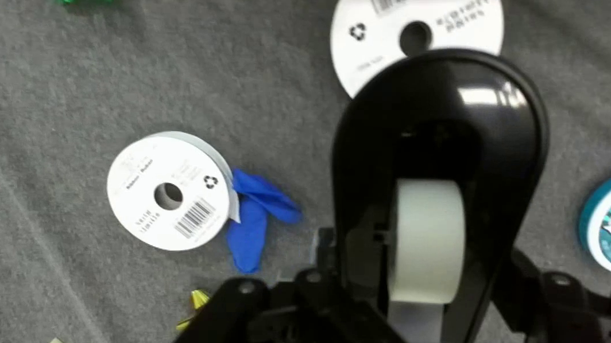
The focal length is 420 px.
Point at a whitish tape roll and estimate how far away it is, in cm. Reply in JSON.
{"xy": [169, 194], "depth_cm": 29.3}
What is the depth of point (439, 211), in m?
0.130
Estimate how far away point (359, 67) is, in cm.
25.6
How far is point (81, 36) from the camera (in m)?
0.270
